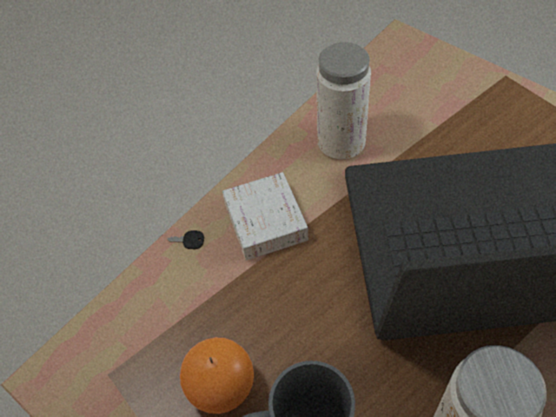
further back: the jar at (342, 99) or point (36, 137) ... point (36, 137)
range to the box at (265, 215) ... 71.4 cm
depth reading for the key at (189, 240) ... 73.2 cm
